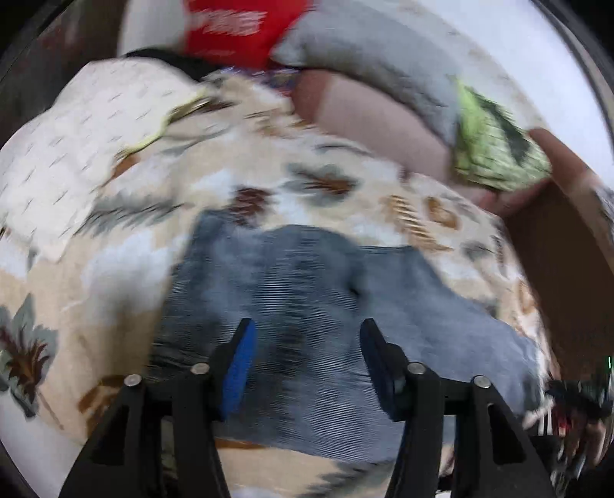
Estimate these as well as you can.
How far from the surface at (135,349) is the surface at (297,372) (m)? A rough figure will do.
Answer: 0.13 m
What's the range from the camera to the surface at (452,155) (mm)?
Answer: 571 mm
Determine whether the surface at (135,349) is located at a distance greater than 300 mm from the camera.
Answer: no
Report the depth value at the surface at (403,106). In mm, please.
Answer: 516 mm
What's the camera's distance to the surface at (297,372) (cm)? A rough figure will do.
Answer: 15 cm
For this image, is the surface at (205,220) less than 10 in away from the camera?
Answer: yes
